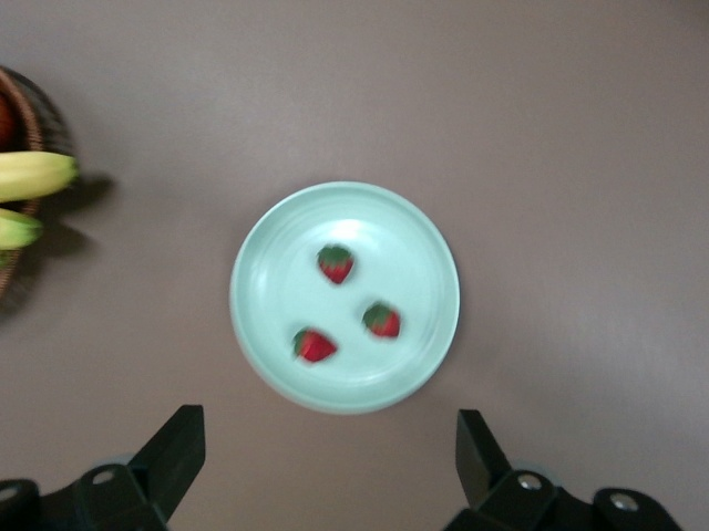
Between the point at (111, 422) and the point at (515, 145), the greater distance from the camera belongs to the point at (111, 422).
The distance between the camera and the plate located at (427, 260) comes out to 37.6 cm.
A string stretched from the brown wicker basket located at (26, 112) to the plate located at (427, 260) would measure 37.7 cm.
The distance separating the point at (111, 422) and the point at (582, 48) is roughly 56.1 cm.
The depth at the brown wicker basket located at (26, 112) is 37.6 cm.
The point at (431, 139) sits 37.7 cm from the camera.
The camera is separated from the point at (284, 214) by 37.7 cm.
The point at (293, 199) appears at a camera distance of 37.1 cm.
